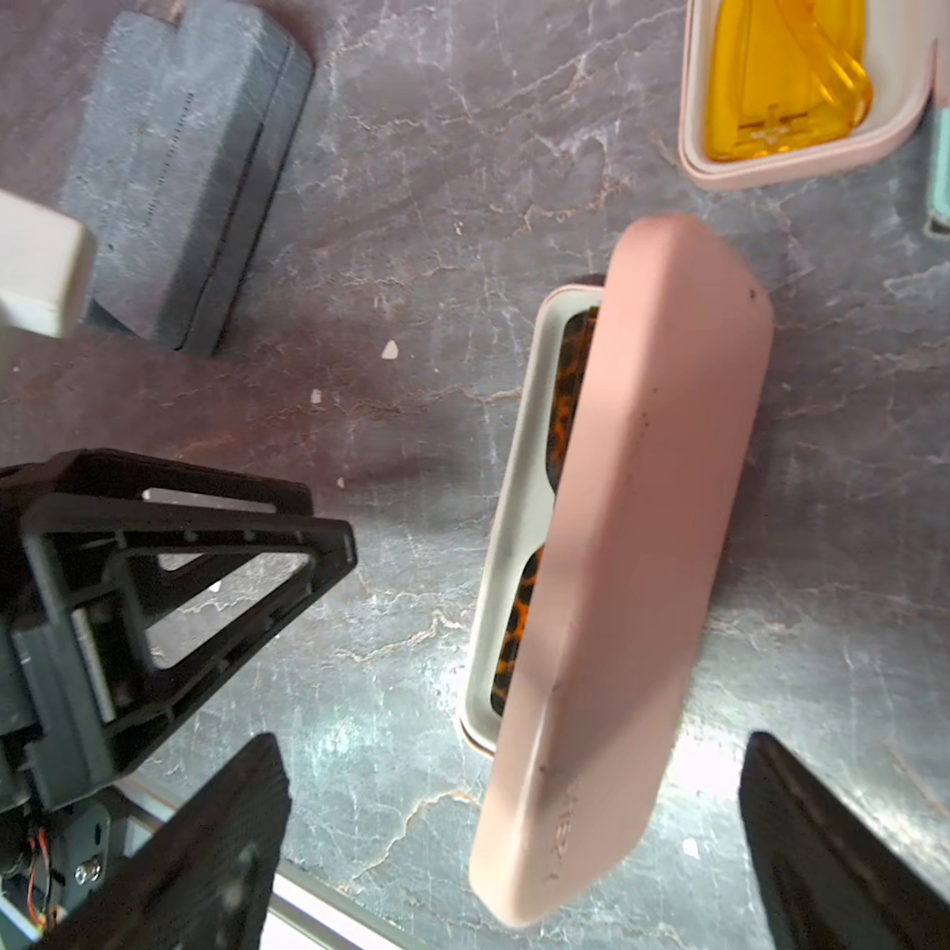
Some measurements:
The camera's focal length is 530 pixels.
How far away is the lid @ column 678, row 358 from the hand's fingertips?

8.9 centimetres

